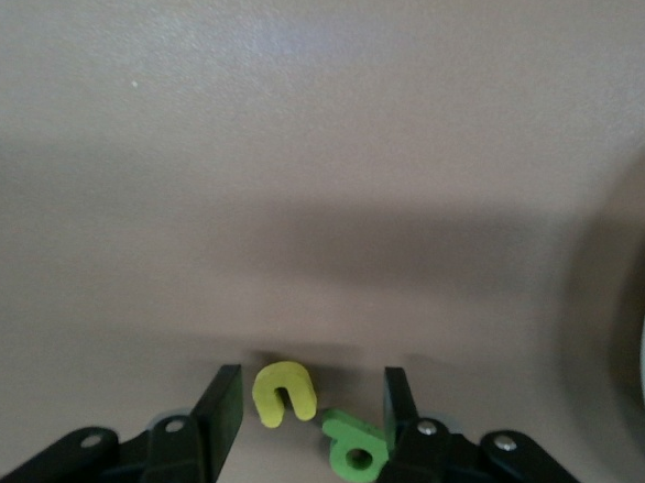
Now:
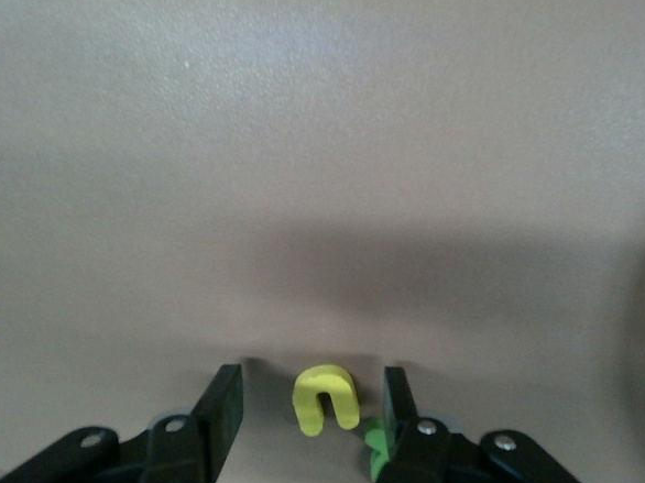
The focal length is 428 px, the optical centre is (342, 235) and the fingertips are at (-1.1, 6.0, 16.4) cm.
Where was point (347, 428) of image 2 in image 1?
[304, 419]
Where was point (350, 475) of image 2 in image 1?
[313, 464]
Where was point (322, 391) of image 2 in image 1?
[280, 385]
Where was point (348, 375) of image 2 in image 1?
[306, 369]
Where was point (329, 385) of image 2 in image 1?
[287, 379]
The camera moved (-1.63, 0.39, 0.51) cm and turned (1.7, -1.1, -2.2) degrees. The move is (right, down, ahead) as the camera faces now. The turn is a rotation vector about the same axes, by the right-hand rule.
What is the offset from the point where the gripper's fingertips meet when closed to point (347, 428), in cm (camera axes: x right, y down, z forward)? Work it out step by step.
Same point in image 1: (304, 419)
Lens distortion: small
With the camera's turn undone = (304, 419) rotated by (-1.7, 1.1, 2.2) degrees = (304, 432)
Shift in x = 304 − 347 = -43 px
Pixels from centre = 304 − 342 = -38 px
Depth = (focal length × move right − pixels from centre × move ahead) ÷ shift = (428 × (-1.63) − (-38) × 0.51) ÷ (-43) = (-697.64 − (-19.38)) ÷ (-43) = -678.26 ÷ (-43) = 15.8 cm
Right of the camera = (x − centre x) × depth ÷ focal length = (347 − 342) × 15.8 ÷ 428 = 0.2 cm
Down from the camera = (y − centre y) × depth ÷ focal length = (428 − 235) × 15.8 ÷ 428 = 7.1 cm
From the fingertips = (right, down, depth) − fingertips = (0.2, 7.1, 15.8) − (-1.1, 6.0, 16.4) = (1.3, 1.1, -0.6) cm
Between the fingers? maybe
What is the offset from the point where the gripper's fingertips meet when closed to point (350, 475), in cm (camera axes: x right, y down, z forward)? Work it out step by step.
Same point in image 1: (313, 464)
Lens distortion: small
With the camera's turn undone = (313, 464) rotated by (-1.7, 1.1, 2.2) degrees = (312, 479)
Shift in x = 312 − 350 = -38 px
Pixels from centre = 312 − 342 = -30 px
Depth = (focal length × move right − pixels from centre × move ahead) ÷ shift = (428 × (-1.63) − (-30) × 0.51) ÷ (-38) = (-697.64 − (-15.3)) ÷ (-38) = -682.34 ÷ (-38) = 18.0 cm
Right of the camera ≈ 0.3 cm
Down from the camera ≈ 10.3 cm
From the fingertips = (right, down, depth) − fingertips = (0.3, 10.3, 18.0) − (-1.1, 6.0, 16.4) = (1.4, 4.3, 1.6) cm
Between the fingers? no
